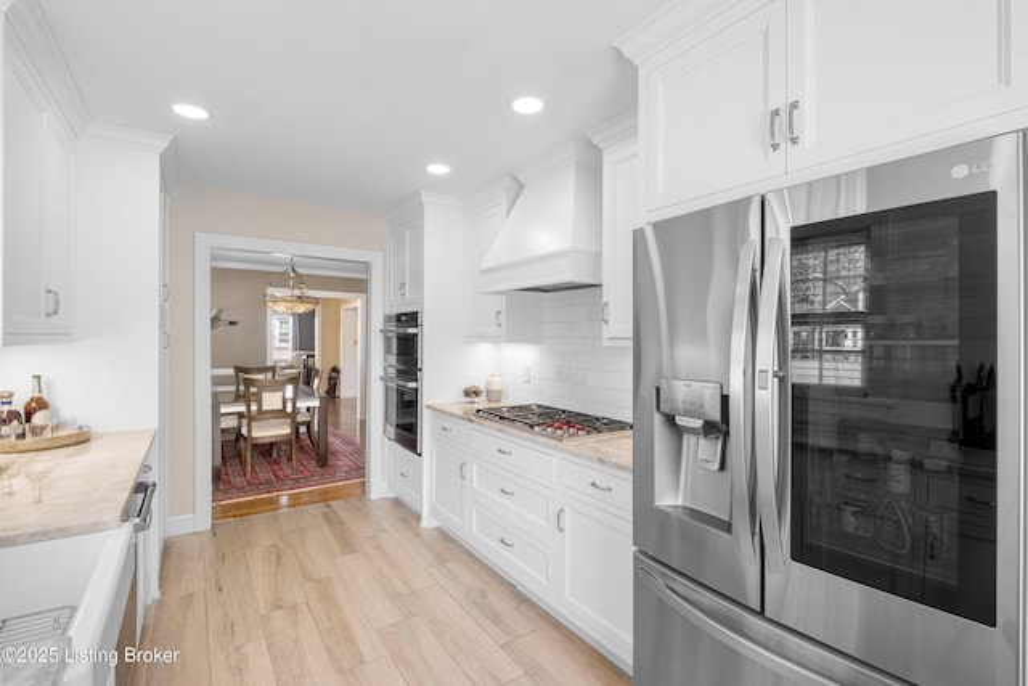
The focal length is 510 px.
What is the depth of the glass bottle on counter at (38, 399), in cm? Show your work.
Edge pixels: (32, 375), (32, 423)
Real size ≈ 21.6 cm
Apparent size = 423 - 375 = 48 px
Distance = focal length · real size / apparent size = 510 · 21.6 / 48 = 229.5 cm
